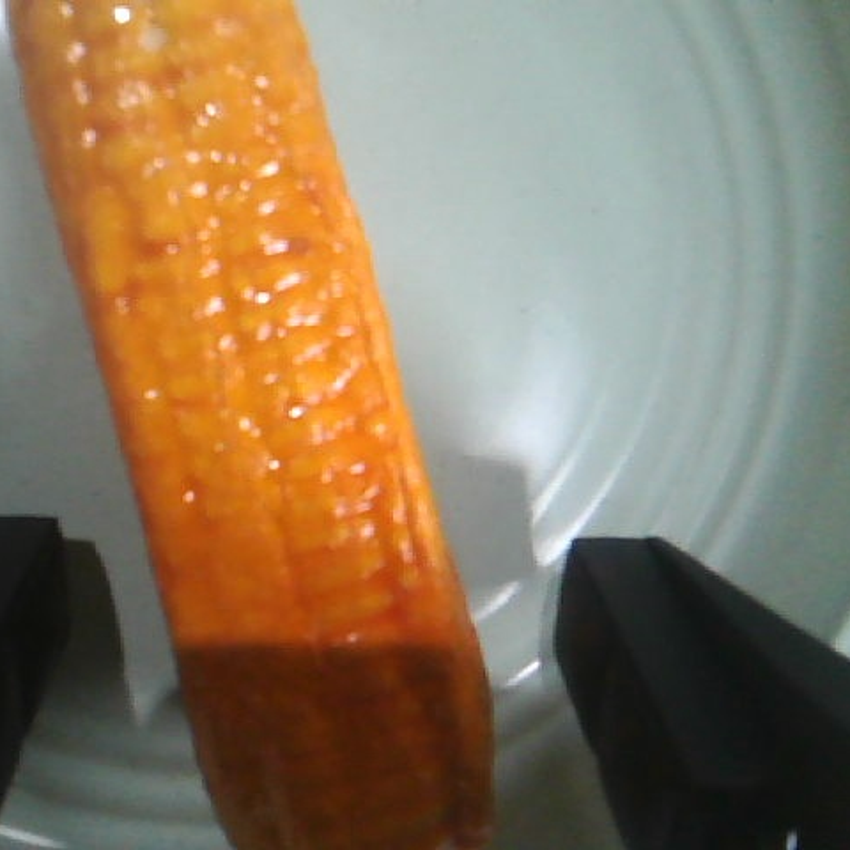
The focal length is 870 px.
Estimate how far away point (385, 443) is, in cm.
9.8
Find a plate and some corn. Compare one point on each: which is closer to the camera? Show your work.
Plate: pixel (624, 199), depth ≈ 14.1 cm
Corn: pixel (218, 252), depth ≈ 9.5 cm
Compare the depths: 9.5 < 14.1
Closer: corn
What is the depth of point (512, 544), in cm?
14.1
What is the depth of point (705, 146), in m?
0.14
